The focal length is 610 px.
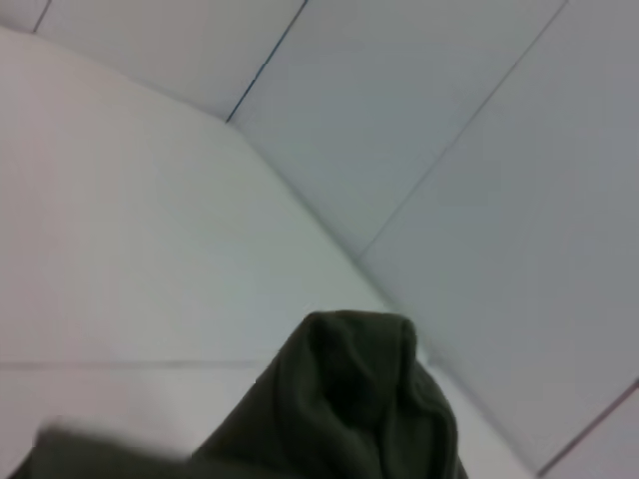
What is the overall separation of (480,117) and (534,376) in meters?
0.348

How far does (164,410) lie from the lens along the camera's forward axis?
0.405 m

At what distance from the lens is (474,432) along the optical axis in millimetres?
706

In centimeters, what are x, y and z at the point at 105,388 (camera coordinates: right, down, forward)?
(-13.1, 9.2, 38.7)

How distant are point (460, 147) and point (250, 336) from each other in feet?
1.468

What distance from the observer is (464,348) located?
800 mm

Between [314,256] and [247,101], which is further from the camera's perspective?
[247,101]

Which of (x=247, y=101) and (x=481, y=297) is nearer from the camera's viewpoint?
(x=481, y=297)

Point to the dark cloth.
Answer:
(348,400)

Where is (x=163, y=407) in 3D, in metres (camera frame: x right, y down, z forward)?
(-0.099, 0.110, 0.408)

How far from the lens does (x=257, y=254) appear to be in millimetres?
712

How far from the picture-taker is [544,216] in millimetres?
764

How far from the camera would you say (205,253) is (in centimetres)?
62.8

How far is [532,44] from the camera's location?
804 mm

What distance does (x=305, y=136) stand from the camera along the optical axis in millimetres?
1012

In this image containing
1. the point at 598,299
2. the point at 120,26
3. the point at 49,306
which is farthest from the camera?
the point at 120,26

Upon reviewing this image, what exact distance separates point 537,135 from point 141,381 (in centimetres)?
59.5

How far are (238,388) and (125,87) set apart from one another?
58.4 cm
